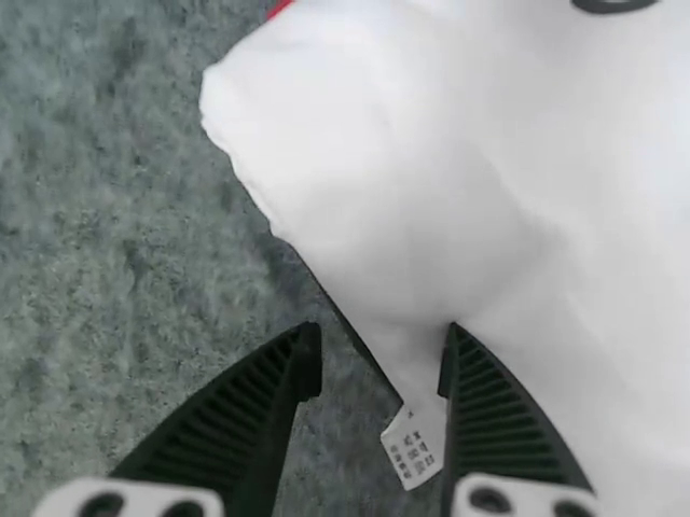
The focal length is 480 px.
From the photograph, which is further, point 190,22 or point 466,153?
point 190,22

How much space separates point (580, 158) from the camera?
0.13 meters

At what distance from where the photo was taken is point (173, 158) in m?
0.17

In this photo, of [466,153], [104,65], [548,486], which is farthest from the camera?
[104,65]

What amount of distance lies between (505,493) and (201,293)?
125 mm

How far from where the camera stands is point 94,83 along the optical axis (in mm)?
161

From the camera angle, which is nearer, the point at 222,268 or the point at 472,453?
the point at 472,453

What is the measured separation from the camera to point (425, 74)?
0.436 feet

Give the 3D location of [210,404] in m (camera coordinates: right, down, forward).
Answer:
(-0.029, 0.029, 0.097)

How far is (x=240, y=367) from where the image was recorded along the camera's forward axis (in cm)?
10.9

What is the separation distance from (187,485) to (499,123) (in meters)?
0.12

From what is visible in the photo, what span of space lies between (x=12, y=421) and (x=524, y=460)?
0.569 ft

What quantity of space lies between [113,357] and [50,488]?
5.4cm

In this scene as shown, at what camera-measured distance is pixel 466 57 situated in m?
0.14

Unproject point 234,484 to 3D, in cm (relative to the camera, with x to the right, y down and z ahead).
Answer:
(-2.0, 3.8, 8.2)

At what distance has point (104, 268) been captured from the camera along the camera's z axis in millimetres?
167

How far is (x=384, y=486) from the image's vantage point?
17.8 cm

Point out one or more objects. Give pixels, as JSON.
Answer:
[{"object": "white shirt", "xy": [431, 183]}]
